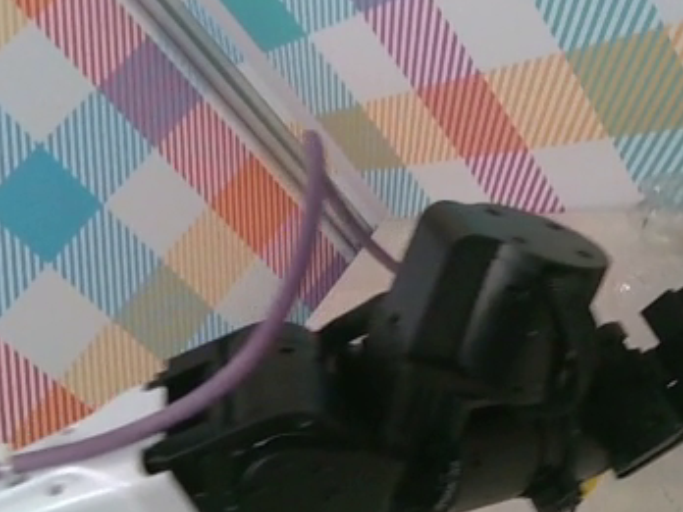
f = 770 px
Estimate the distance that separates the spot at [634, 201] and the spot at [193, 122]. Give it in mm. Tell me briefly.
Roughly 493 millimeters.

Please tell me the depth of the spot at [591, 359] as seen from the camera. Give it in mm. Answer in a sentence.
Its depth is about 297 millimeters.

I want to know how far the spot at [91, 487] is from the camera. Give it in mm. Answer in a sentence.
Its depth is about 262 millimeters.

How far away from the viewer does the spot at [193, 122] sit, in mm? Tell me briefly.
Roughly 899 millimeters from the viewpoint.

